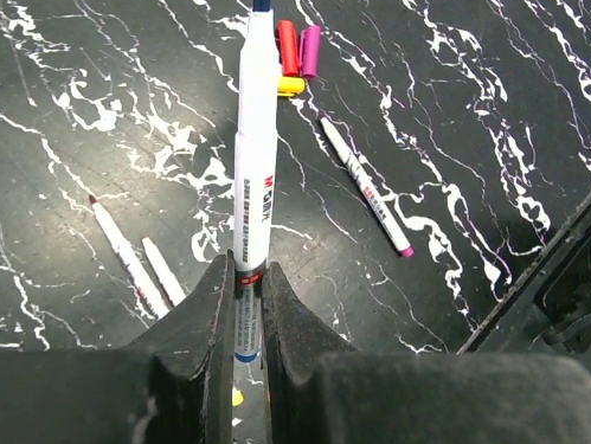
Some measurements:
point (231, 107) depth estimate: 340 mm
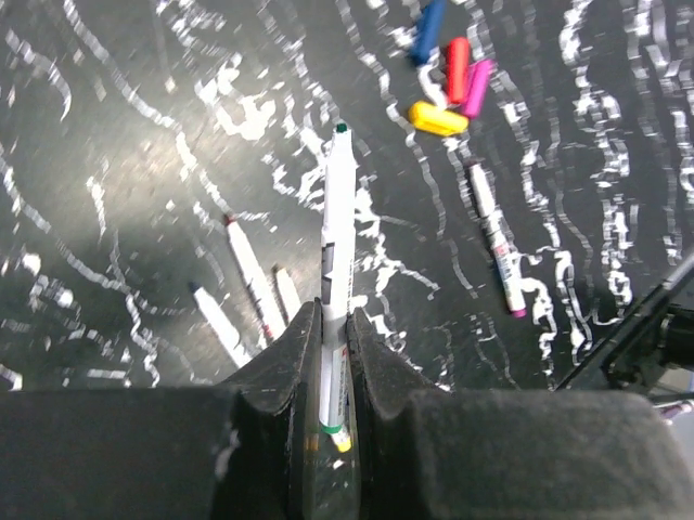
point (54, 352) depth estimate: 209 mm
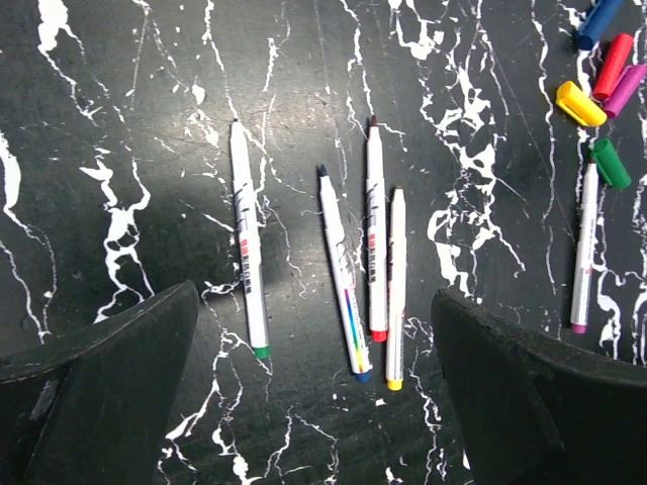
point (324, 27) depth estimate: 213 mm
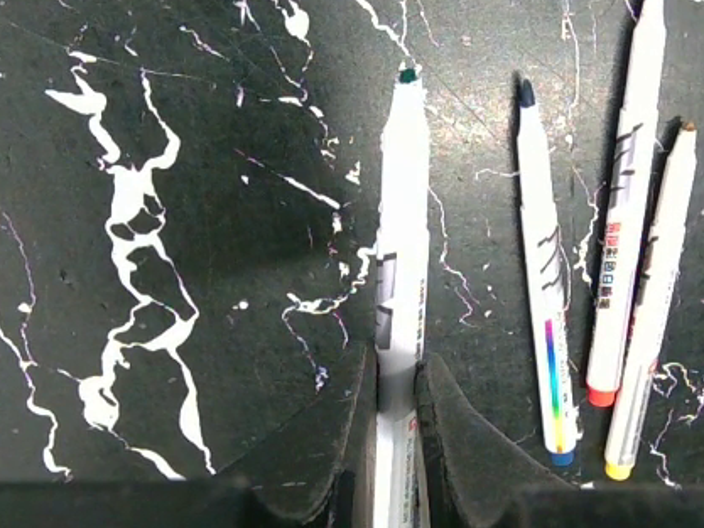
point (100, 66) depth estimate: 167 mm
